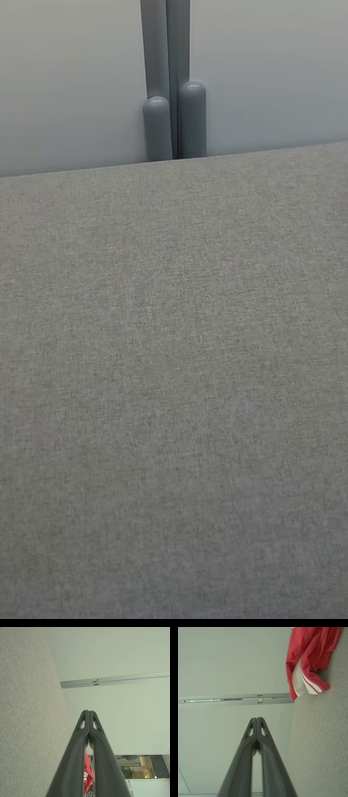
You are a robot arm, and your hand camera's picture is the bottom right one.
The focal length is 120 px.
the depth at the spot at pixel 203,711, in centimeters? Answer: It's about 76.7 centimeters away.
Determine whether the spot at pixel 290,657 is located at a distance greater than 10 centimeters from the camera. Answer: Yes
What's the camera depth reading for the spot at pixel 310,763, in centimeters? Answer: It's about 28.0 centimeters away.
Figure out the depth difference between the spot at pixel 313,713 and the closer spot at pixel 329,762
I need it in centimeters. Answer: About 4.3 centimeters.
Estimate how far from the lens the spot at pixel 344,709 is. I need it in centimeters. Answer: 17.8 centimeters.
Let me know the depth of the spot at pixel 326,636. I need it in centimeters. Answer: Around 19.1 centimeters.
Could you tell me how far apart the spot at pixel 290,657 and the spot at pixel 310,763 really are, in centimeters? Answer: Estimated: 23.7 centimeters.
